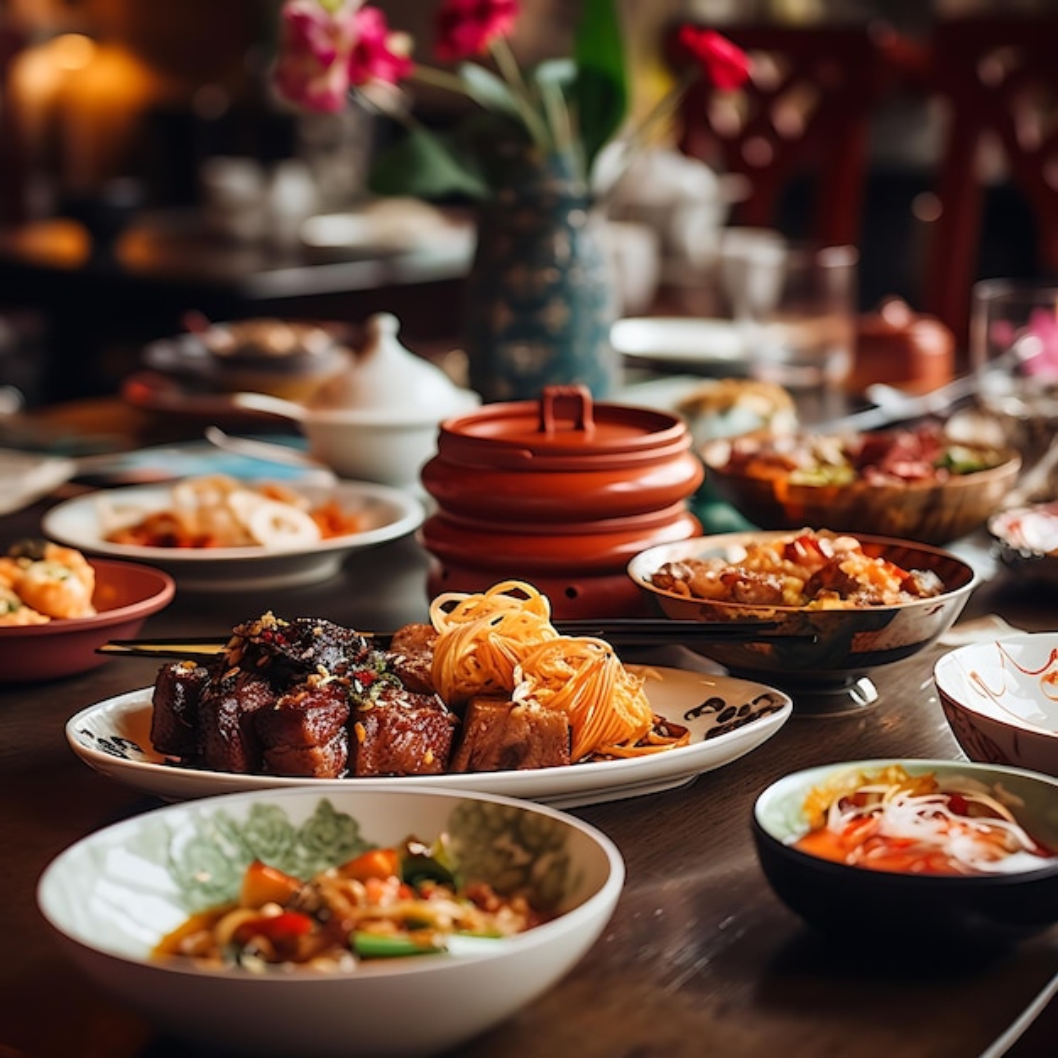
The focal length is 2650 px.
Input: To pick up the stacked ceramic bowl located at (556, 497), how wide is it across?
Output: 13.6 cm
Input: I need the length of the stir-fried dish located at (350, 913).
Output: 12.5 cm
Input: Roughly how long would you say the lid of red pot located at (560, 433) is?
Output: 12.3 cm
